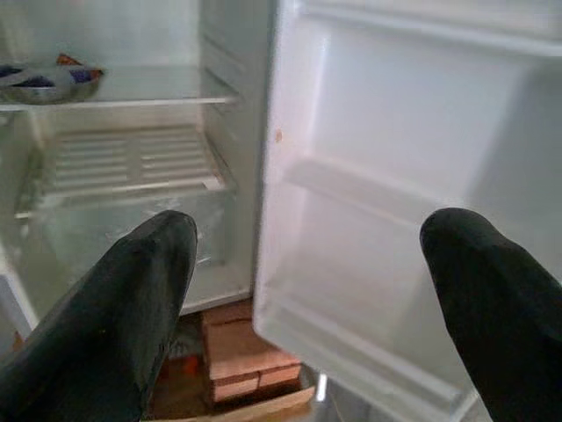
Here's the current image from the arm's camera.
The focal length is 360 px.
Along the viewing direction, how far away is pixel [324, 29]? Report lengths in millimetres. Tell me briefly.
Approximately 366 millimeters.
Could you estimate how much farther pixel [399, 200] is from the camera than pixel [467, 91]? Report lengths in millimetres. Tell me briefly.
Approximately 79 millimeters.
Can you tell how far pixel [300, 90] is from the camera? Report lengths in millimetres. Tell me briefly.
Approximately 414 millimeters.
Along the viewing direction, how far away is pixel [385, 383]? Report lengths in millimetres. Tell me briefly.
Roughly 494 millimeters from the viewpoint.
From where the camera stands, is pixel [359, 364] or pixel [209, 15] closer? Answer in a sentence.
That's pixel [359, 364].
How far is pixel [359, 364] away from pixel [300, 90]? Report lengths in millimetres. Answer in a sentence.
It's about 390 millimeters.
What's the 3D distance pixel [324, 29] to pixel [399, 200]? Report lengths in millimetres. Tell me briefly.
About 203 millimeters, straight-line.
